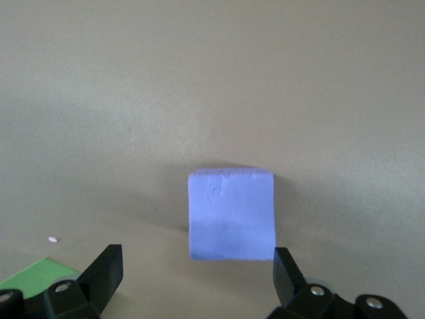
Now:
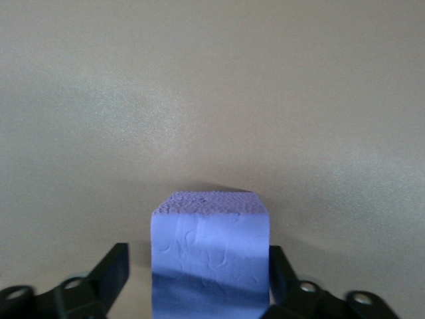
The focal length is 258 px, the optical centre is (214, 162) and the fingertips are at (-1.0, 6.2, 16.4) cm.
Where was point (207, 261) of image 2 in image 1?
[229, 209]
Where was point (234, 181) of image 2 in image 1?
[245, 159]
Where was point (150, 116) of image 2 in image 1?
[174, 110]
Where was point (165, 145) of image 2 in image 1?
[189, 133]
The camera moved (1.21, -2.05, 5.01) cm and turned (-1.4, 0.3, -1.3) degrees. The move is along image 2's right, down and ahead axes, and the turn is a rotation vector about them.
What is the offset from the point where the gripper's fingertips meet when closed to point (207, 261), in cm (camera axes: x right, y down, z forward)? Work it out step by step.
Match in image 1: (229, 209)
Lens distortion: small
Without the rotation = (229, 209) rotated by (1.4, -0.3, 1.3) degrees = (227, 203)
Shift in y = 203 - 261 = -58 px
Pixels from centre = 203 - 162 = 41 px
Depth = (focal length * move down - pixels from centre * move ahead) / shift = (258 * (-2.05) - 41 * 5.01) / (-58) = (-528.9 - 205.41) / (-58) = -734.31 / (-58) = 12.7 cm
Right of the camera = (x - centre x) * depth / focal length = (207 - 214) * 12.7 / 258 = -0.3 cm
Down from the camera = (y - centre y) * depth / focal length = (261 - 162) * 12.7 / 258 = 4.9 cm
Offset = (right, down, depth) - fingertips = (-0.3, 4.9, 12.7) - (-1.0, 6.2, 16.4) = (0.7, -1.3, -3.7) cm
Between the fingers? maybe
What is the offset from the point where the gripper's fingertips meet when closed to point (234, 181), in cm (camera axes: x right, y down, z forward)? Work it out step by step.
Match in image 1: (245, 159)
Lens distortion: small
Without the rotation = (245, 159) rotated by (1.4, -0.3, 1.3) degrees = (244, 153)
Shift in y = 153 - 181 = -28 px
Pixels from centre = 153 - 162 = -9 px
Depth = (focal length * move down - pixels from centre * move ahead) / shift = (258 * (-2.05) - (-9) * 5.01) / (-28) = (-528.9 - (-45.09)) / (-28) = -483.81 / (-28) = 17.3 cm
Right of the camera = (x - centre x) * depth / focal length = (234 - 214) * 17.3 / 258 = 1.3 cm
Down from the camera = (y - centre y) * depth / focal length = (181 - 162) * 17.3 / 258 = 1.3 cm
Offset = (right, down, depth) - fingertips = (1.3, 1.3, 17.3) - (-1.0, 6.2, 16.4) = (2.3, -4.9, 0.9) cm
Between the fingers? no
